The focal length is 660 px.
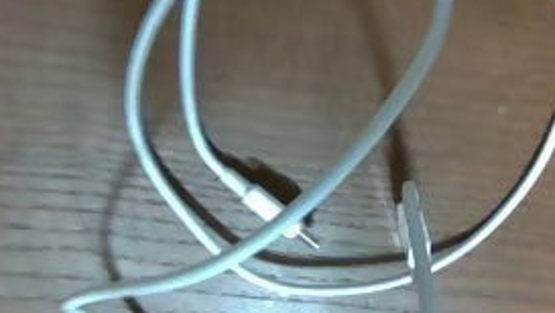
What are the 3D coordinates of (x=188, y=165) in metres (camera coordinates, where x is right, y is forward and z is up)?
(-0.023, 0.183, -0.003)

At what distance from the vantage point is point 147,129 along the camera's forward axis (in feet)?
0.591

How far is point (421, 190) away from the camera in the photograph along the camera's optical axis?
188 millimetres

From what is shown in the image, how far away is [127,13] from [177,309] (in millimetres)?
82

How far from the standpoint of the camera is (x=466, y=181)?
188 mm

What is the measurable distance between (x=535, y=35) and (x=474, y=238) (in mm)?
61

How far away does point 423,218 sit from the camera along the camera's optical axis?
0.625ft

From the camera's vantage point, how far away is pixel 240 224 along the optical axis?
188 millimetres

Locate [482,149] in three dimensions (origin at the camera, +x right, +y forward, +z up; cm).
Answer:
(5.9, 18.6, 0.2)

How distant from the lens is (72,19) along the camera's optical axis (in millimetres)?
172

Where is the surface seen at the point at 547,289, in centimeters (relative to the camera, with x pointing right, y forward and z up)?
(8.6, 19.9, -4.2)

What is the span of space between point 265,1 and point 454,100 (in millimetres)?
58

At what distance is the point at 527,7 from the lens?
176mm

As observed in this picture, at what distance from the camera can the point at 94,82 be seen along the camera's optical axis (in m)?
0.176

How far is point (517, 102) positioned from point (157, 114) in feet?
0.325

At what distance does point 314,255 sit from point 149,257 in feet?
0.151

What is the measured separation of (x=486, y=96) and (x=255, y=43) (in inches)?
2.58

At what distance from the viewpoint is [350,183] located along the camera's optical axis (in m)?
0.187
